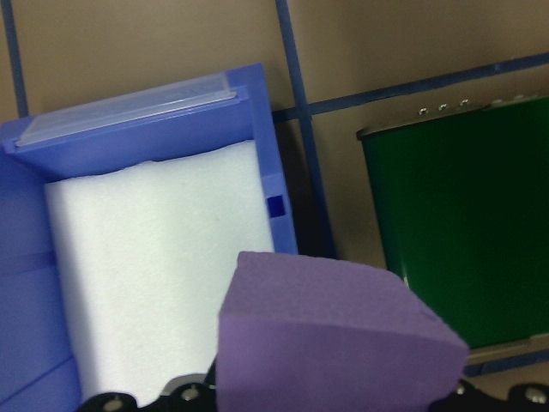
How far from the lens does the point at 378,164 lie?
0.871 feet

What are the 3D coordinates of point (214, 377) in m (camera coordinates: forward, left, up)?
(0.114, 0.018, -0.049)

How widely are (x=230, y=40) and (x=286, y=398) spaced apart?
1.017 feet

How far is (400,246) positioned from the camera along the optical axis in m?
0.26

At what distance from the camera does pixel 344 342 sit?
97 mm

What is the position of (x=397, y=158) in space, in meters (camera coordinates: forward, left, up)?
(0.263, -0.079, 0.032)

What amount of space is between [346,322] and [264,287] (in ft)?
0.08

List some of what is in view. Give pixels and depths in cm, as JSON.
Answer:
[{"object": "white foam liner", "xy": [153, 266], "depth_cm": 30.6}, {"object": "purple block", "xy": [331, 338], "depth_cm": 9.6}]

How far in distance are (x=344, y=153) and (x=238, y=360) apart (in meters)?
0.26

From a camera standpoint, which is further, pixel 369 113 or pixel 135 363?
pixel 369 113

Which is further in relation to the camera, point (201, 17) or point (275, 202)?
point (201, 17)

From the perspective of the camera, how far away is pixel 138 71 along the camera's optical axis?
1.132ft

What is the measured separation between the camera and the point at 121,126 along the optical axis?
273mm

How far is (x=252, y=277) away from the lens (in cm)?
11.7

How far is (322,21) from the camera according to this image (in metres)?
0.34

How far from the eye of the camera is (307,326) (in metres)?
0.10

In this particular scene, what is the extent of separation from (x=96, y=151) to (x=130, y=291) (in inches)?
4.27

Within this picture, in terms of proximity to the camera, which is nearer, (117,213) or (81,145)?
(81,145)
